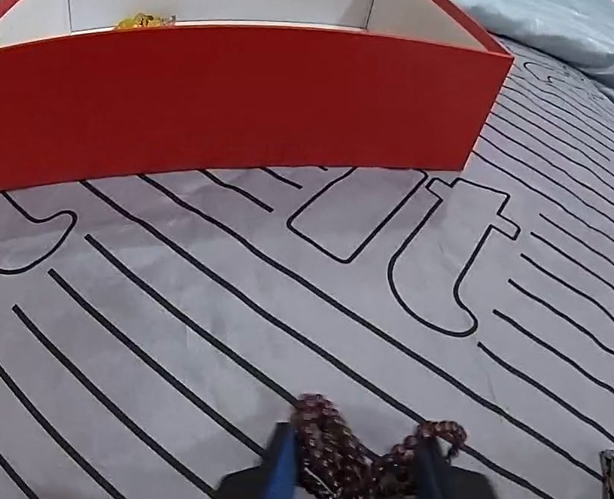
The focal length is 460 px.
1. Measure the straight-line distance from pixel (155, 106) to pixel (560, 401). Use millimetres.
approx. 186 millimetres
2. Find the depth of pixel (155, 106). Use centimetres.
approx. 16.3 centimetres
